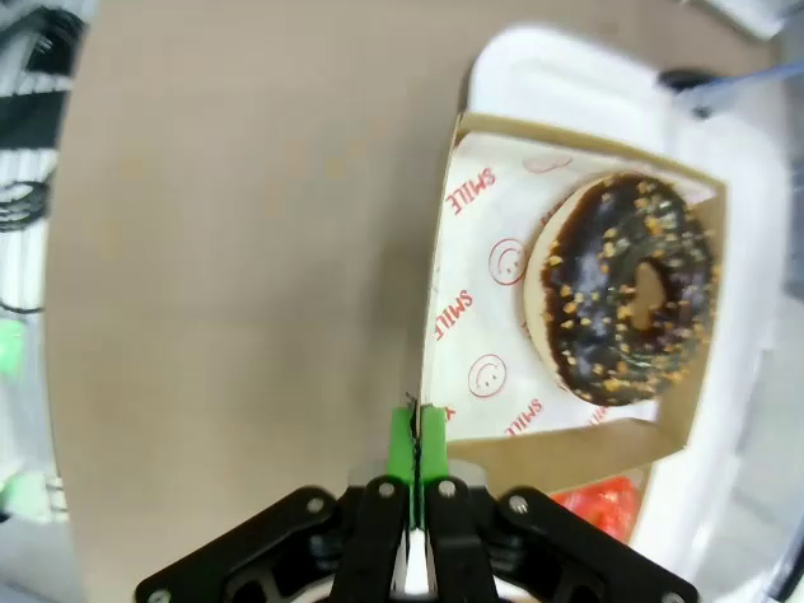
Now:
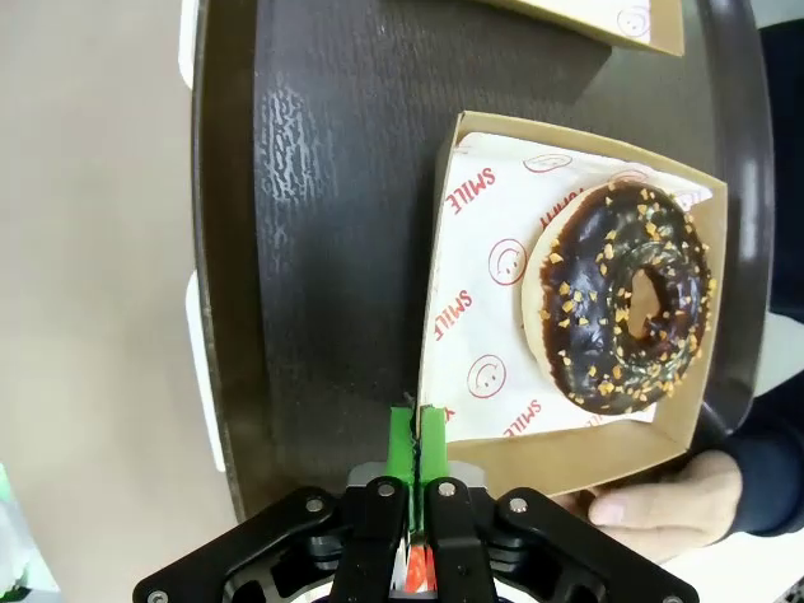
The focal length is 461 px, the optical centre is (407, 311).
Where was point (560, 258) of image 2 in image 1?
moved
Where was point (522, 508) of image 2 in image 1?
on the gripper
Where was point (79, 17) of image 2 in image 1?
out of view
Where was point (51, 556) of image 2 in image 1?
[67, 448]
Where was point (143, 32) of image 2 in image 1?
out of view
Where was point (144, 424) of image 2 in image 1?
[330, 239]
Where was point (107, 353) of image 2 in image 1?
[312, 122]
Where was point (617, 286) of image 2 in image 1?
moved
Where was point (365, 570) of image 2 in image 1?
on the gripper
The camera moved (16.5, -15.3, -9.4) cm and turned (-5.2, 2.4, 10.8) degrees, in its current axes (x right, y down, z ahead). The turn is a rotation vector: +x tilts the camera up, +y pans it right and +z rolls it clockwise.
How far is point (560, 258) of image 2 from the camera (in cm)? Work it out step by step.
In image 1: it moved, so can't triangulate
Depth by eye ~ 15.2 cm
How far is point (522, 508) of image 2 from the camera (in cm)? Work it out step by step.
In image 1: it moves with the camera, so can't triangulate
Depth by eye ~ 9.5 cm
